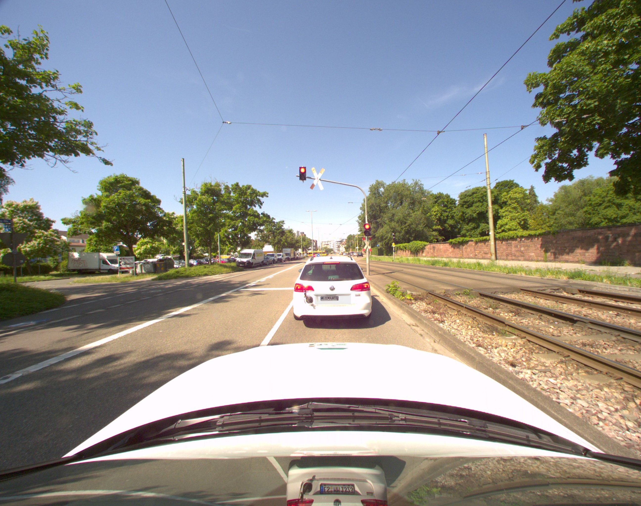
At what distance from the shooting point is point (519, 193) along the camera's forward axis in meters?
67.2

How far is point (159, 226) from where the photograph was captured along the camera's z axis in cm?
2638

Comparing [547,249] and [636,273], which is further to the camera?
[547,249]

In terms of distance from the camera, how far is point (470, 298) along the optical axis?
7346mm

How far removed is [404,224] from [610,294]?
45.6m

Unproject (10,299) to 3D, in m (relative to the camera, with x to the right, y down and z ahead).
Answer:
(-10.73, 1.60, 8.18)

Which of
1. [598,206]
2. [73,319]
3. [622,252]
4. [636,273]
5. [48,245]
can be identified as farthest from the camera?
[598,206]

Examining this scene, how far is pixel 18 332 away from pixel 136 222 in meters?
23.4

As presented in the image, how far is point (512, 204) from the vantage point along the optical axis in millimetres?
68392

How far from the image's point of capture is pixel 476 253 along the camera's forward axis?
23.7m

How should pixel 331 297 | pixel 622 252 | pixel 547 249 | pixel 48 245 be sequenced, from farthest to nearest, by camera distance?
1. pixel 48 245
2. pixel 547 249
3. pixel 622 252
4. pixel 331 297

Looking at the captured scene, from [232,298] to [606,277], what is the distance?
493 inches

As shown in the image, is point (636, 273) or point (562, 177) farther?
point (562, 177)

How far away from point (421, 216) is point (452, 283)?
46023mm

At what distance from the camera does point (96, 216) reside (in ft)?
70.4

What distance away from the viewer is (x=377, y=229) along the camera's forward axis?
207ft

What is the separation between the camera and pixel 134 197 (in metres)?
21.9

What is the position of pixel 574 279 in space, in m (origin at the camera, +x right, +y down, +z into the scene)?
(8.94, 0.99, 8.58)

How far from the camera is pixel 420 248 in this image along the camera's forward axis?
3792cm

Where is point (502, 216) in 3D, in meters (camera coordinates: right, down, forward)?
(58.88, -11.58, 79.51)

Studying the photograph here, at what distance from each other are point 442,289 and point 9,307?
1386cm

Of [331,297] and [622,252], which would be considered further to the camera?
[622,252]

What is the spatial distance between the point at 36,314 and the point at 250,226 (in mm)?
26503
